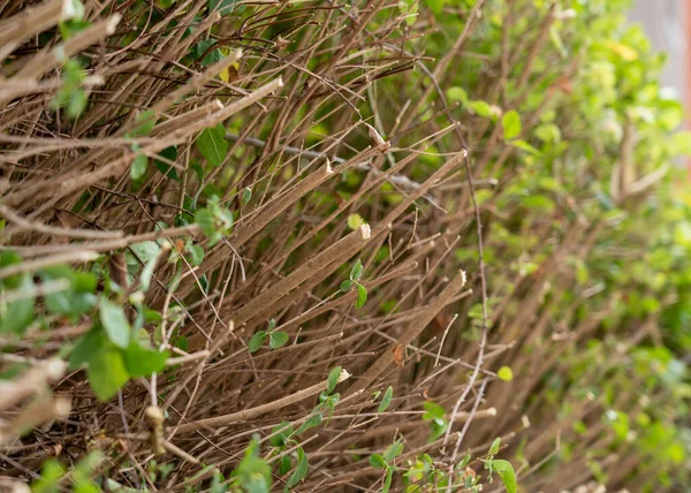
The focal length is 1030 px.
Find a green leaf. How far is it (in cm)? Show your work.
Pixel: (106, 372)
Edges: (105, 400), (108, 344)
Apparent span = √((108 - 105)² + (400 - 344)²) = 56 px
Physical span ≈ 3.0 cm
Depth = focal length · physical span / apparent span = 1030 · 3.0 / 56 = 55.2 cm
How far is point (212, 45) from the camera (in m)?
0.77
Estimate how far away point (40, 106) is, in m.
0.69
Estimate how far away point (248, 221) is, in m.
0.79
